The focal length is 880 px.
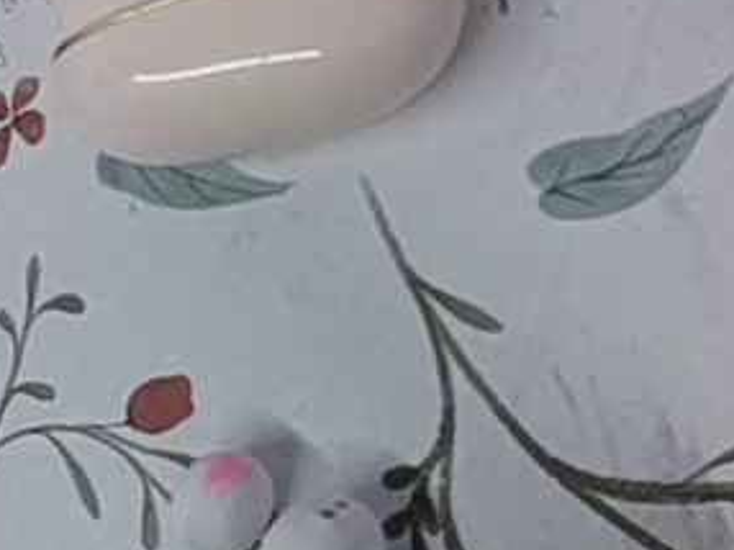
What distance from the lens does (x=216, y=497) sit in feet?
0.339

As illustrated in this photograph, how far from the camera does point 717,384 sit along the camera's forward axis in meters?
0.091

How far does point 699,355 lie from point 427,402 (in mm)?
32

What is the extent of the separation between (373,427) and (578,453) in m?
0.025

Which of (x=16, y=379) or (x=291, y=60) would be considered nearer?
(x=291, y=60)

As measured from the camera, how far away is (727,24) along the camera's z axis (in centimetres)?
9.6

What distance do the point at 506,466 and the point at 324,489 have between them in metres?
0.023

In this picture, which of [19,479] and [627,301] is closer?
[627,301]

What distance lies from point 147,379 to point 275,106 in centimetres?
4.3

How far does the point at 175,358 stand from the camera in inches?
4.54

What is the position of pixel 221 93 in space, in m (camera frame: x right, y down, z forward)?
(-0.016, -0.020, 0.096)

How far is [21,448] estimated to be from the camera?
0.404 feet

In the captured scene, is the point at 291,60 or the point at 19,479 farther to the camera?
the point at 19,479

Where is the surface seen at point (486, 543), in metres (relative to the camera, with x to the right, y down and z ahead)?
(0.014, 0.031, 0.098)

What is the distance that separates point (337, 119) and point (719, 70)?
4.5 centimetres

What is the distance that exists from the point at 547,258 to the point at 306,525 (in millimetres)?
42

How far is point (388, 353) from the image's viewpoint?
0.345ft

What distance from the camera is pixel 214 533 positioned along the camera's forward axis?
0.103m

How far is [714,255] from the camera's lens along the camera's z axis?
0.093 metres

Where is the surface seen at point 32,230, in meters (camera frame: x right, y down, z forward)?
(-0.051, -0.008, 0.128)

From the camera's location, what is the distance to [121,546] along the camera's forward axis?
11.5 cm
